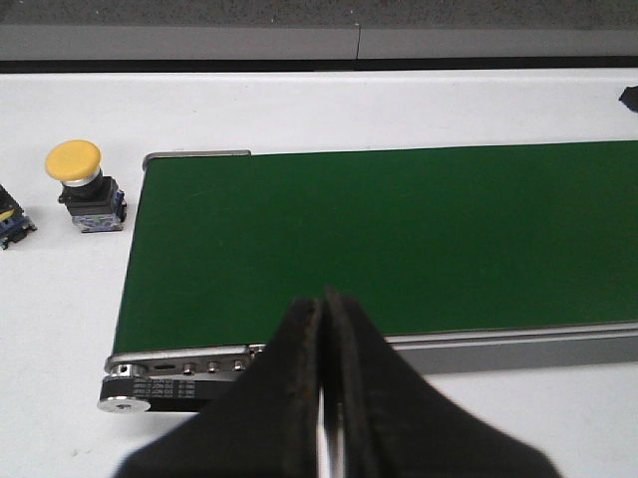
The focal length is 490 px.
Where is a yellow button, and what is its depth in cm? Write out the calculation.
Pixel: (74, 159)
Opposite edges: (46, 160), (100, 160)
Span in pixels = 100 − 46 = 54 px
Real span ≈ 3.7 cm
Depth = focal length × real span / span in pixels = 490 × 3.7 / 54 = 33.6 cm
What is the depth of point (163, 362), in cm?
27.9
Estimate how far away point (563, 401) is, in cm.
33.8
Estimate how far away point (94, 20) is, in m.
0.484
